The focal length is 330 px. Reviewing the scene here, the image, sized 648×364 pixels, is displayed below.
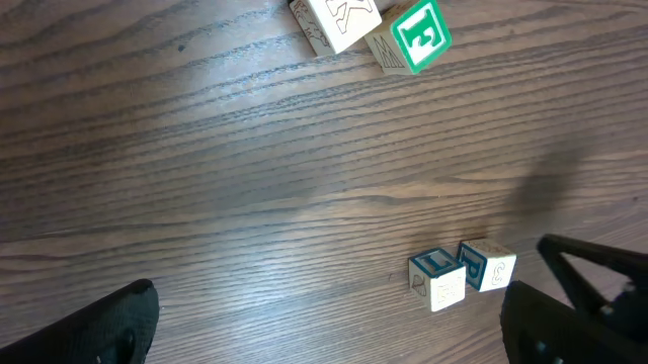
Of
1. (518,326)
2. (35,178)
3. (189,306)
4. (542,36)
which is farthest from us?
(542,36)

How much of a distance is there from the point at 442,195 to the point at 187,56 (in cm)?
19.3

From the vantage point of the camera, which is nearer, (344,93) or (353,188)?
(344,93)

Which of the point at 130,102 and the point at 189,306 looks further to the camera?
the point at 189,306

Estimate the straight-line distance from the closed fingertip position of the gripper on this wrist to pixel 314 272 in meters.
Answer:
0.136

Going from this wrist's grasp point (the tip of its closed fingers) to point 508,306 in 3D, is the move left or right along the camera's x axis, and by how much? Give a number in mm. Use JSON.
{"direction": "right", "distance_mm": 49}

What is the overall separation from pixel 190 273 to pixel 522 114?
0.264 meters

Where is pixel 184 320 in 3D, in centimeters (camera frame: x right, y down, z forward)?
(-8.7, 8.6, 20.4)

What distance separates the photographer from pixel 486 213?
0.892 ft

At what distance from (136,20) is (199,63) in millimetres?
32

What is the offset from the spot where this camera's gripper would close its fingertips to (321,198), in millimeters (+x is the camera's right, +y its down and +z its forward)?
(-1, -23, 117)

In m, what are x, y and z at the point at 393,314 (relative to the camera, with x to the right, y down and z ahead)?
(0.056, 0.109, 0.269)

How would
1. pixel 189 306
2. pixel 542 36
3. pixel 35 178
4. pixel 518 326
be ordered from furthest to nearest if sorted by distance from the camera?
pixel 542 36, pixel 189 306, pixel 35 178, pixel 518 326

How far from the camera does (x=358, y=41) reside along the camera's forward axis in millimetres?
190

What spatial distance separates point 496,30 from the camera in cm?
22.2

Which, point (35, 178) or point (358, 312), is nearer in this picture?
point (35, 178)

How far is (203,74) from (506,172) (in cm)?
23.7

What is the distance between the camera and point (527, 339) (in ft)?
0.255

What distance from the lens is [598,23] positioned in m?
0.253

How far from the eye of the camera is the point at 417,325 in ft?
0.929

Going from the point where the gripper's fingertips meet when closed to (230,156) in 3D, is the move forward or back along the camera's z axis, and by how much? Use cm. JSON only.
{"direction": "forward", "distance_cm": 8.9}

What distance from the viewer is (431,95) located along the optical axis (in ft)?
0.717

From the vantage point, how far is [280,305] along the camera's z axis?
0.743 ft

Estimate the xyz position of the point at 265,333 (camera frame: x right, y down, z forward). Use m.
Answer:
(-0.041, 0.105, 0.229)

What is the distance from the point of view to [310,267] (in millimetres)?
225

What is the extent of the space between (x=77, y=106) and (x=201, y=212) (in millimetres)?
78

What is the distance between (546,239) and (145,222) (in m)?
0.292
